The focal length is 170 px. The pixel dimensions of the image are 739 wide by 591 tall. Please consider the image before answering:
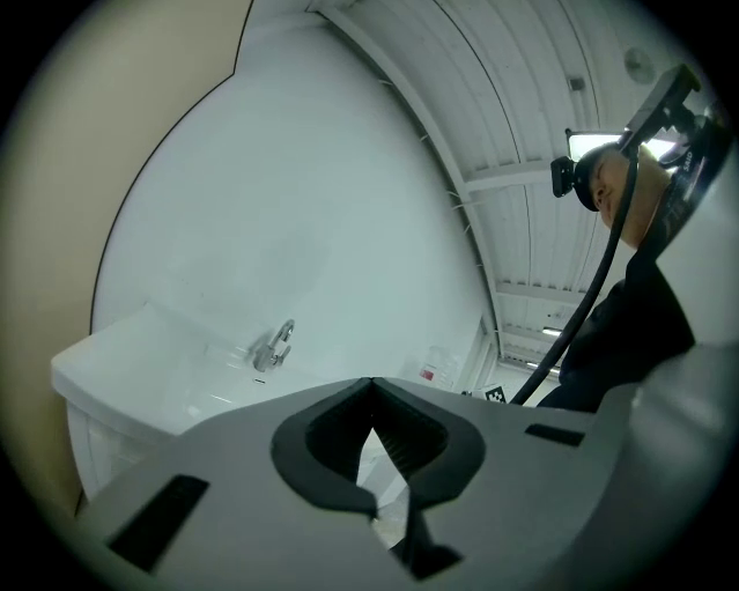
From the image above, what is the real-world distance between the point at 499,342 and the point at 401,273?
534.7cm

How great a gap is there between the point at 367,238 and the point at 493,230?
1838mm

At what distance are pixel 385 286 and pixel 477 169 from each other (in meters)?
1.499

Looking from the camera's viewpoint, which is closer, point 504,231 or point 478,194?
point 478,194

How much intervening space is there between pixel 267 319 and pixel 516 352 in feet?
21.442

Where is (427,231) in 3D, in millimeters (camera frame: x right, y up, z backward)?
(488, 539, -1390)

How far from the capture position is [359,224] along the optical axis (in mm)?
952

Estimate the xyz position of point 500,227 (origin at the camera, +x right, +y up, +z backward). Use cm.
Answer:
(157.5, 82.6, -174.4)

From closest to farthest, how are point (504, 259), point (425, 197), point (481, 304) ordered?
1. point (425, 197)
2. point (504, 259)
3. point (481, 304)

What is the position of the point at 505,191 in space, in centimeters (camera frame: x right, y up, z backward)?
(137.1, 105.1, -133.8)

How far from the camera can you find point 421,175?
49.83 inches

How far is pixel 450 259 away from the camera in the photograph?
5.643ft

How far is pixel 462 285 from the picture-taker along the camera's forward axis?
78.86 inches

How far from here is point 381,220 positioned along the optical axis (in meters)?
1.051

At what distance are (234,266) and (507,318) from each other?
4.771m

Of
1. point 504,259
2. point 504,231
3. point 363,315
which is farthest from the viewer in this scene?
point 504,259

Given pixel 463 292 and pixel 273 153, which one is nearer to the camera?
pixel 273 153

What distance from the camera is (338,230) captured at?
0.875 meters

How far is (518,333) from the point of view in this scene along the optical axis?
346.8 cm

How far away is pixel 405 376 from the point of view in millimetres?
1452

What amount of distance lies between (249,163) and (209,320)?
66.7cm

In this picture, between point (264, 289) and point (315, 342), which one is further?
point (315, 342)

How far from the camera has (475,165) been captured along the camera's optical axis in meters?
1.295
